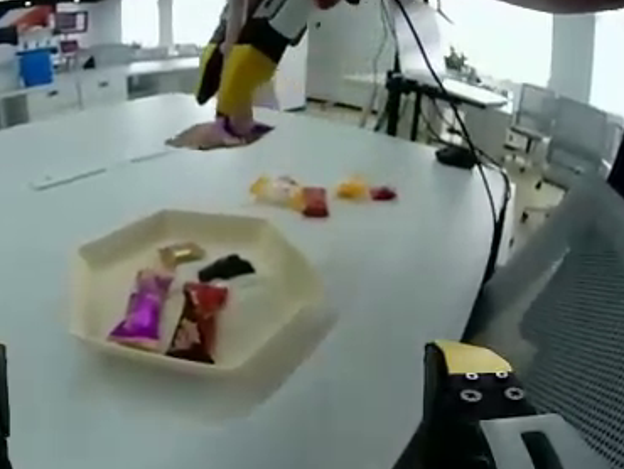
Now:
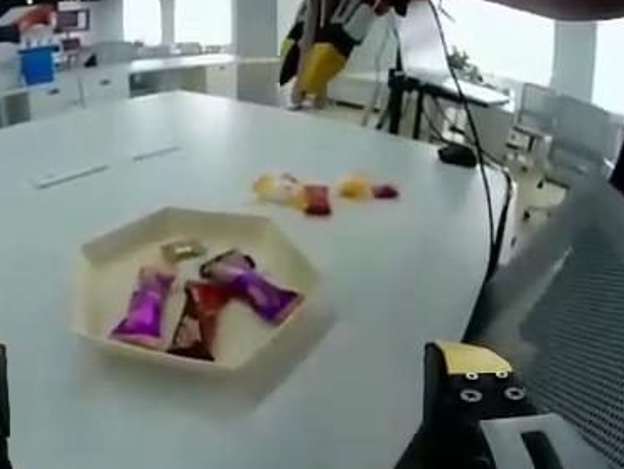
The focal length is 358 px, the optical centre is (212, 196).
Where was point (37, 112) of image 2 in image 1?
[36, 113]
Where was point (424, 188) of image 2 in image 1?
[422, 189]
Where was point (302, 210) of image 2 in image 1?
[300, 211]
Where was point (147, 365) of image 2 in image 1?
[146, 366]
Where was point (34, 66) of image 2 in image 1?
[33, 68]
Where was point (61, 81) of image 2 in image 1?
[59, 83]
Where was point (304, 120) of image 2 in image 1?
[301, 122]
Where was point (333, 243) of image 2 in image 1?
[330, 245]
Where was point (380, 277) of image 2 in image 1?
[378, 278]
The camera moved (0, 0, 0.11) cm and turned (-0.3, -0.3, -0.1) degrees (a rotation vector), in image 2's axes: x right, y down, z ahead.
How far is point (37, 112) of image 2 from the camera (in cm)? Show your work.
Same point in image 1: (36, 113)
Lens distortion: too large to triangulate
Depth ≈ 220.2 cm
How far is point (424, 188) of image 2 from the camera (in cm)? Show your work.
Same point in image 1: (422, 189)
Lens distortion: too large to triangulate
Depth ≈ 51.2 cm
